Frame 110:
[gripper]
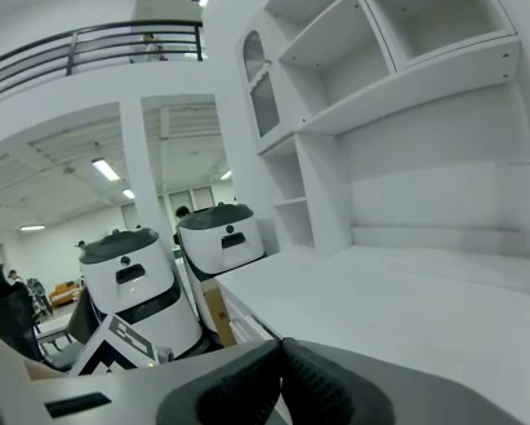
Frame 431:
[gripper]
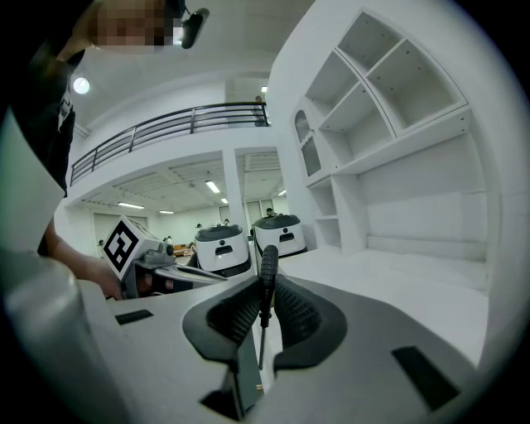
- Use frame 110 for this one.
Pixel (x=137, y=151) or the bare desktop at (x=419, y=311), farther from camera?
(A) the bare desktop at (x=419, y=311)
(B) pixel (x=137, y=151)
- (B) pixel (x=137, y=151)
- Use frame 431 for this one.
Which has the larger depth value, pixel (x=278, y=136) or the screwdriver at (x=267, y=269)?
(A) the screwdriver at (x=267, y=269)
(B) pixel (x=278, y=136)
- (B) pixel (x=278, y=136)
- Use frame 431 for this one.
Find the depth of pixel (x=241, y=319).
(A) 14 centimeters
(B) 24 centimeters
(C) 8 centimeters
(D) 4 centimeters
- (C) 8 centimeters
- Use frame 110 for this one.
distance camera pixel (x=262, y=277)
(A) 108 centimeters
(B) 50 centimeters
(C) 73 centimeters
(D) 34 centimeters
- (C) 73 centimeters
